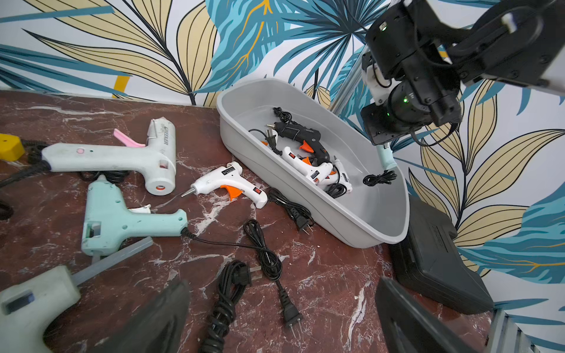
Q: Would the black case near 430,269 remain out ahead of the end effector after it moves 20 in forward?
A: no
Q: What is the distance between the camera and the white glue gun near 151,159?
A: 12.1 in
Q: Please report the distance between the fingertips and the pale green glue gun near 114,223.
A: 10.2 in
